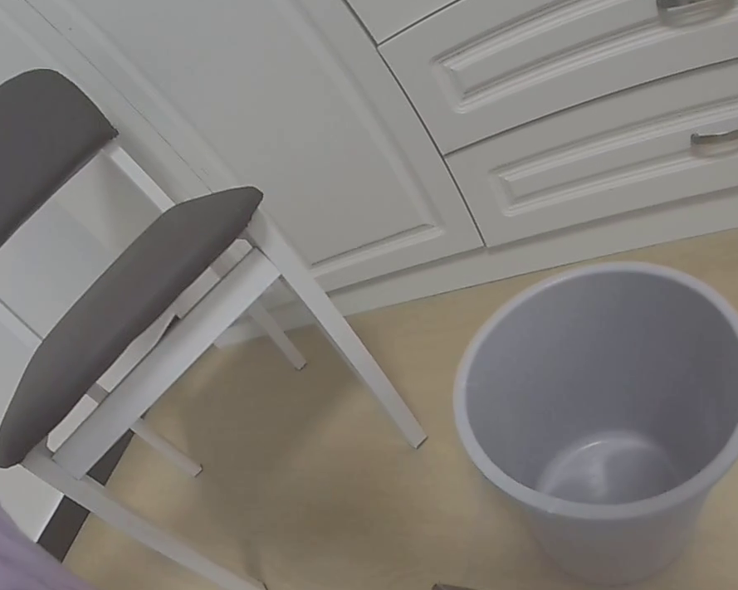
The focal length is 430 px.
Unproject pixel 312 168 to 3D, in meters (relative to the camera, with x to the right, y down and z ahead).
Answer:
(-0.087, -0.213, 0.728)

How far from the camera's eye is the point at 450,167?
68.1cm

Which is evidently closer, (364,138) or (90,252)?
(364,138)

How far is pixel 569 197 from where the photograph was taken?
2.195 ft

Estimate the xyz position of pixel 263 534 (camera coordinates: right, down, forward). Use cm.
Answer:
(-15.4, 38.7, 61.5)

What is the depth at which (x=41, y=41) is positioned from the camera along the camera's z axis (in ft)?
1.922

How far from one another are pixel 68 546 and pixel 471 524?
1.017 m

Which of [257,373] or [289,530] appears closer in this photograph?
[289,530]

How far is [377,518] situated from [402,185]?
20.01 inches

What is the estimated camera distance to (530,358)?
16.74 inches

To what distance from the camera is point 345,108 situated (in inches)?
25.38

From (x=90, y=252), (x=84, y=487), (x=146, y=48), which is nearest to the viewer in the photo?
(x=84, y=487)

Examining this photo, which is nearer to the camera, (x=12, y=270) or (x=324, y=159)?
(x=324, y=159)

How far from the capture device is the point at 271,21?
1.848 ft

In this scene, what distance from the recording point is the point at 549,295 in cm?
40.2

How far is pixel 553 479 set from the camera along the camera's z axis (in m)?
0.486

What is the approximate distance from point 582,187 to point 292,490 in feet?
2.152

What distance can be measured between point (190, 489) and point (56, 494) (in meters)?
0.445

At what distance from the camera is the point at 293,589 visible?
1.694 ft

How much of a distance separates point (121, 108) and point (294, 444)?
70.0 centimetres

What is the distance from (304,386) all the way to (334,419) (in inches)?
5.37

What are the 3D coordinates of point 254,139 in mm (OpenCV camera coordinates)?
(-179, -266, 705)

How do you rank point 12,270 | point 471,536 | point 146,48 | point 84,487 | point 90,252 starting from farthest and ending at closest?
point 90,252 → point 12,270 → point 146,48 → point 471,536 → point 84,487
